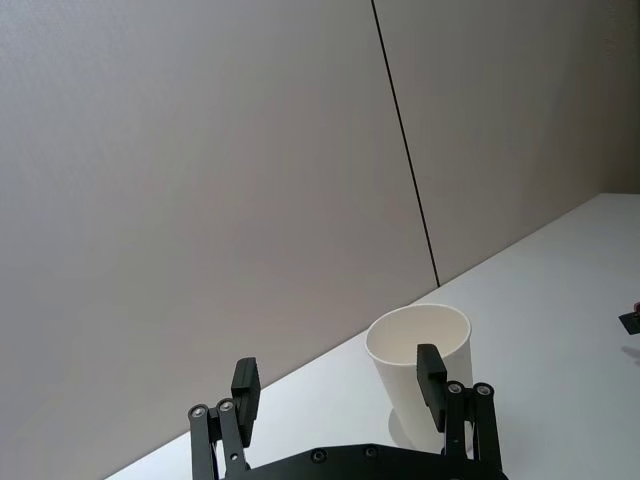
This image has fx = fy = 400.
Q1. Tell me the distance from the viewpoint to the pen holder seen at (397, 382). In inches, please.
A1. 11.8 inches.

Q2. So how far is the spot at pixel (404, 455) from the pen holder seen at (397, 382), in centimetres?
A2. 18.3 centimetres.

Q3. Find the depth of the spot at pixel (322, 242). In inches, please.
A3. 20.1 inches.

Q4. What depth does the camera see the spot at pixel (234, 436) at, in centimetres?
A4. 14.8 centimetres.

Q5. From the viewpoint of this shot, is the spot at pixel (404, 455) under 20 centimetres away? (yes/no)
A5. Yes.

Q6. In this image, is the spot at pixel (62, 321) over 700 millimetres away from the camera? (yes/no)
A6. No.

